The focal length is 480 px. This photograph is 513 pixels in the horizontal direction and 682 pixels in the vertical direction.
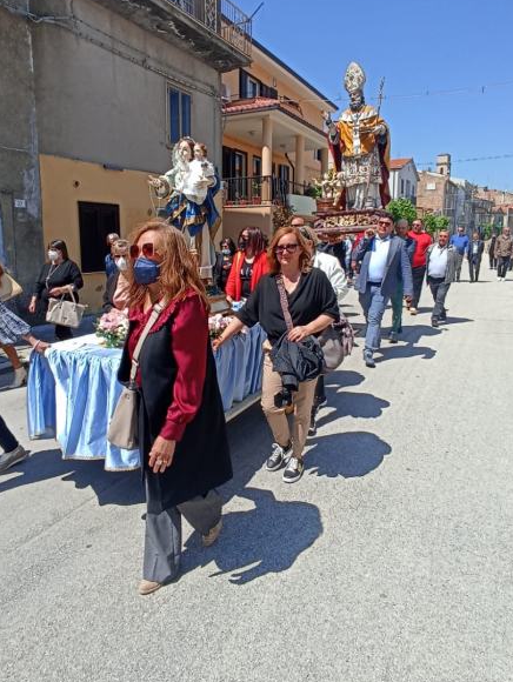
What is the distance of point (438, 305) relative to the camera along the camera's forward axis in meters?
9.37

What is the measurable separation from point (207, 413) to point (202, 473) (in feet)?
0.99

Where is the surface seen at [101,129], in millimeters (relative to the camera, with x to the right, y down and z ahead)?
(-3553, -4862, 10640)

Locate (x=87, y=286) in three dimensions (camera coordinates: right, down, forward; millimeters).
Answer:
(-3911, -1290, 11033)

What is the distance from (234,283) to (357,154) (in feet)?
15.0

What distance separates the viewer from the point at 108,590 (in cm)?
253

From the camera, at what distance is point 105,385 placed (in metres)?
3.31

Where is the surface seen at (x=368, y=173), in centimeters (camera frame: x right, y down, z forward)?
(201, -302, 846)

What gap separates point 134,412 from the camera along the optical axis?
2.41m

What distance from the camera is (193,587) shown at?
256 centimetres

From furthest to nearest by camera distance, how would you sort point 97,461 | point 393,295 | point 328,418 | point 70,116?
point 70,116 → point 393,295 → point 328,418 → point 97,461

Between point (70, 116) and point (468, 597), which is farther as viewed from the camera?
point (70, 116)

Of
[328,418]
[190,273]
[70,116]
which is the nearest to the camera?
[190,273]

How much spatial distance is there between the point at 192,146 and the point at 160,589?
455 centimetres

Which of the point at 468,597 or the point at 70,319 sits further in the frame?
the point at 70,319

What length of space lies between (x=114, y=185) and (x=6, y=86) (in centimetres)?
311

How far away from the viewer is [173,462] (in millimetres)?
2364

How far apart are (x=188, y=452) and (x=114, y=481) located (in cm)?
149

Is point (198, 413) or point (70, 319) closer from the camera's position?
point (198, 413)

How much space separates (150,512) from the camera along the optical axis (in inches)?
97.0

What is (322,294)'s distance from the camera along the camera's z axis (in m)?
3.42

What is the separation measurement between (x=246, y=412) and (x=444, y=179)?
7151cm

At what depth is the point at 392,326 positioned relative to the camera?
8.55 m
